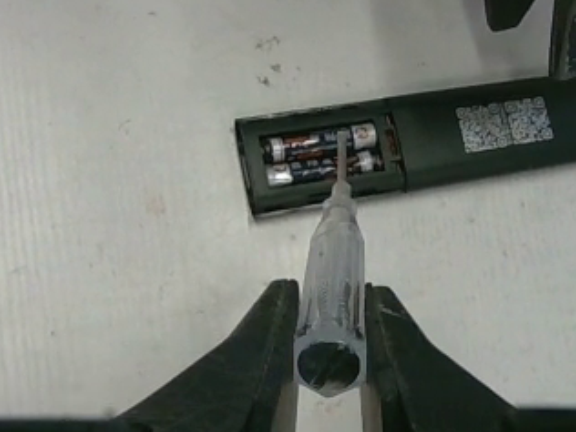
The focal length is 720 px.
Q: Checking: how far is the spot at pixel 0,409 from my camera right now? (in centimetres) Tell me briefly.
A: Roughly 25.4 cm.
Q: Please report the distance between the lens and the spot at pixel 44,37. (in centimetres) Tell me briefly.
A: About 28.1 cm.
Q: Give the depth of the spot at pixel 42,265 relative to the camera. (in centimetres) Tell me briefly.
A: Estimated at 26.5 cm.
Q: Depth estimate for the spot at pixel 316,398, please. (in centimetres) Tell me briefly.
A: 27.2 cm or so.
Q: More than 60 cm between the camera and the spot at pixel 536,400?
A: no
